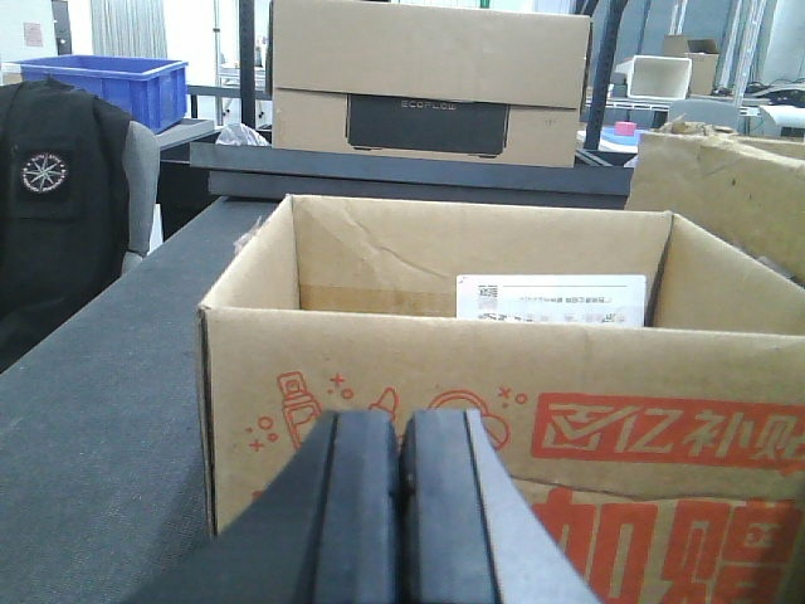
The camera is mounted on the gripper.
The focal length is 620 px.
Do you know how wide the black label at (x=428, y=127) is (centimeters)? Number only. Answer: 7.5
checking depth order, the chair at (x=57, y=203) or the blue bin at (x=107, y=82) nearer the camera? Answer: chair
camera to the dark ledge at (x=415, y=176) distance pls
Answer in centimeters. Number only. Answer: 93.5
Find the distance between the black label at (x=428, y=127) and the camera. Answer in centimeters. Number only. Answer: 94.0
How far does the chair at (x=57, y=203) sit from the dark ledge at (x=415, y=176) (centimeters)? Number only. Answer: 56.5
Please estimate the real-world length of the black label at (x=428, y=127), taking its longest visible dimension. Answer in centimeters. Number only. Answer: 24.0
